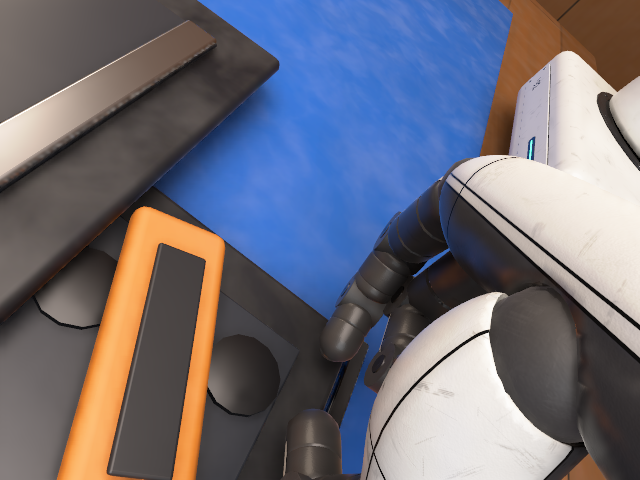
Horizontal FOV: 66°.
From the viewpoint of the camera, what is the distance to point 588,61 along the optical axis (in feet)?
3.485

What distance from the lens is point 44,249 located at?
183mm

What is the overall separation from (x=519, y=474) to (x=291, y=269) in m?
0.198

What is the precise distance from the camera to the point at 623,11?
1.309 metres

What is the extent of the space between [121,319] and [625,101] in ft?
1.621

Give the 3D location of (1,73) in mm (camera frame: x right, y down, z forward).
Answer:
(-140, -73, 216)

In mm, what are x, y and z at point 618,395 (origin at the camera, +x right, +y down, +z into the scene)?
(48, 25, 79)

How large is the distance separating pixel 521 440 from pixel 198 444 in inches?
4.90

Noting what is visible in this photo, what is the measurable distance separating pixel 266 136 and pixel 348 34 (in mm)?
209

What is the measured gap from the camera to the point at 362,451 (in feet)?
0.812

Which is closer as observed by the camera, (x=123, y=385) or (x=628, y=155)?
(x=123, y=385)

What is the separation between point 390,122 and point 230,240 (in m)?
0.226

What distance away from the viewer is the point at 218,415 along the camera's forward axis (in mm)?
202

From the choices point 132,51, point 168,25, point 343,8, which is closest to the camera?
point 132,51

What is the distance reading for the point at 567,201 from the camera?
112mm

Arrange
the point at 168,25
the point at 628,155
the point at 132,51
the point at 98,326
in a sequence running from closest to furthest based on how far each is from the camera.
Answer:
the point at 98,326 → the point at 132,51 → the point at 168,25 → the point at 628,155

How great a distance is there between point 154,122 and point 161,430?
149 millimetres

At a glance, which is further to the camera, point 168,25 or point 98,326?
point 168,25

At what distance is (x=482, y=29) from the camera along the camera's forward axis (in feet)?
2.414

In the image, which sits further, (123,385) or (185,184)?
(185,184)

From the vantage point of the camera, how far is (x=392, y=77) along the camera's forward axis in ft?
1.599

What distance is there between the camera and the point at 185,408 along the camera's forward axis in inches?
7.14

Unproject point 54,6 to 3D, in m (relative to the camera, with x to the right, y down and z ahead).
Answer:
(-0.138, -0.122, 0.256)
